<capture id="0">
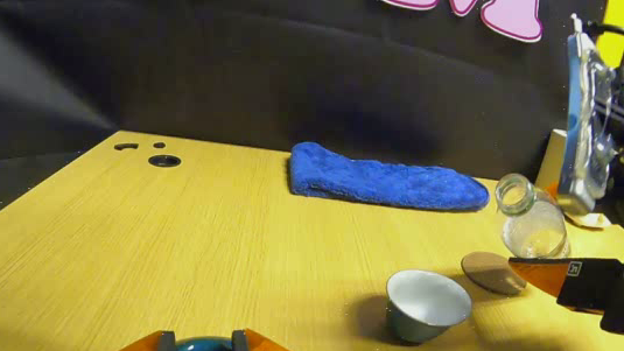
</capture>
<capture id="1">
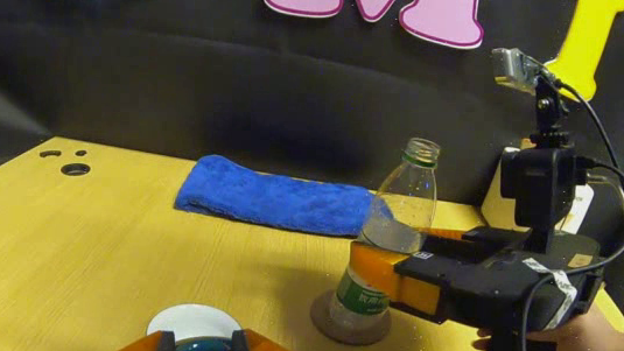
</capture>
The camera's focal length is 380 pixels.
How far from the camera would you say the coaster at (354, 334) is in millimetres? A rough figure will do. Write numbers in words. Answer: Three hundred seventy-three millimetres
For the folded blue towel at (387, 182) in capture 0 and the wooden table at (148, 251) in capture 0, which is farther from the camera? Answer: The folded blue towel
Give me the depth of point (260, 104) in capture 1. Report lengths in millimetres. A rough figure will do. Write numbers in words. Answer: Six hundred forty millimetres
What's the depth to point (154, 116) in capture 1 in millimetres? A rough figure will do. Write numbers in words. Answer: Six hundred fifty-two millimetres
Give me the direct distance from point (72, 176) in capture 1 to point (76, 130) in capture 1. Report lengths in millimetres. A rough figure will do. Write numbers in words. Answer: One hundred fifty-six millimetres
